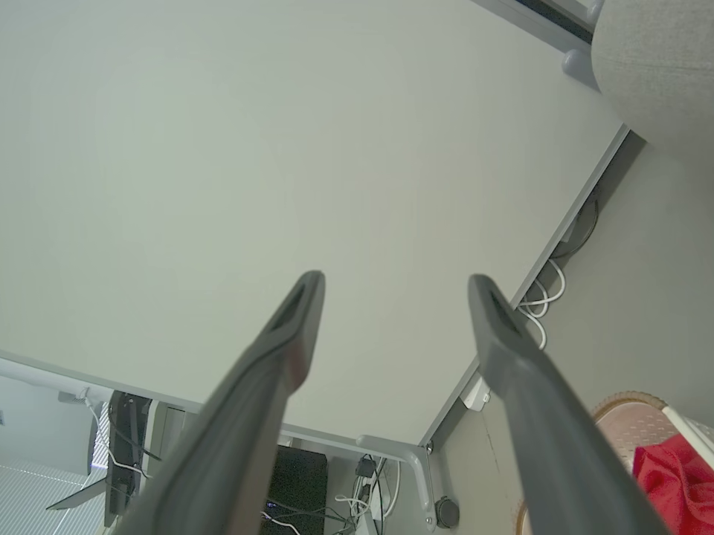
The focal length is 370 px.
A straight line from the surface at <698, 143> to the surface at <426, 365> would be sixty-nine centimetres long.
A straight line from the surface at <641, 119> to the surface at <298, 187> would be fifty-one centimetres long.
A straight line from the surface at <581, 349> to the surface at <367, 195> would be forty-nine centimetres long.
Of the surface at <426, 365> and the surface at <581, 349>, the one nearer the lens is the surface at <581, 349>.
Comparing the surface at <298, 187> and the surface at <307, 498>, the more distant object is the surface at <307, 498>.
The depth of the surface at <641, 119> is thirty centimetres.
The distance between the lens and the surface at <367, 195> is sixty-six centimetres.
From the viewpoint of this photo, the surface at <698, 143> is twenty-five centimetres away.
